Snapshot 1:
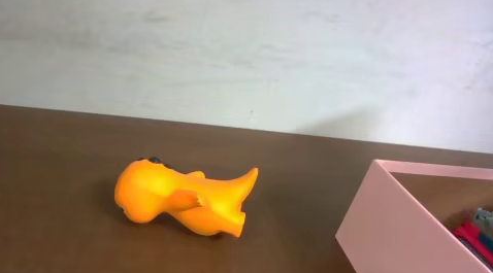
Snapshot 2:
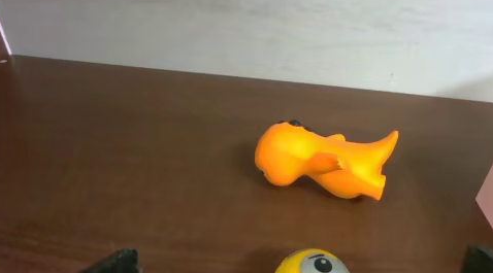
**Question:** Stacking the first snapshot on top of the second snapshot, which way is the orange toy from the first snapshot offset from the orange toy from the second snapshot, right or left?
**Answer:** left

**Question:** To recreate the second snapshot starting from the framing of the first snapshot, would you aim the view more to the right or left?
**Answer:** left

